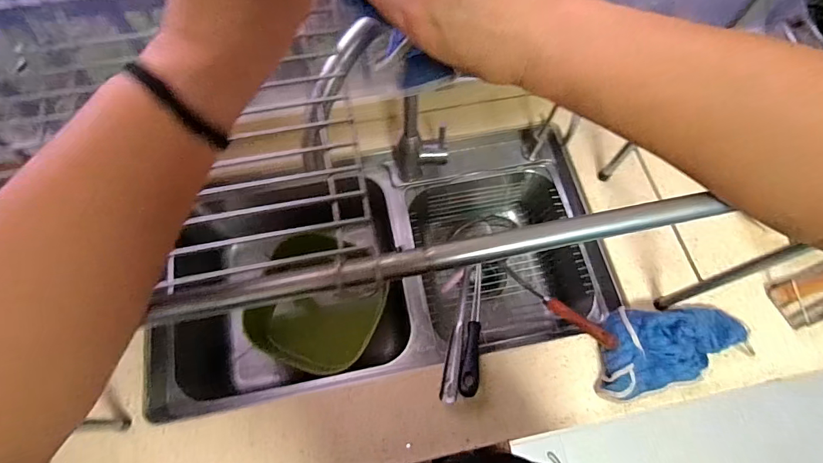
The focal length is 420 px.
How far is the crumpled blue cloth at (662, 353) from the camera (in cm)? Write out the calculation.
Edges: (602, 349), (745, 343)
Actual size ≈ 22.0 cm
Size in the image = √((745 - 602)² + (349 - 343)²) = 143 px
Depth = focal length · actual size / size in the image = 420 · 22.0 / 143 = 64.6 cm
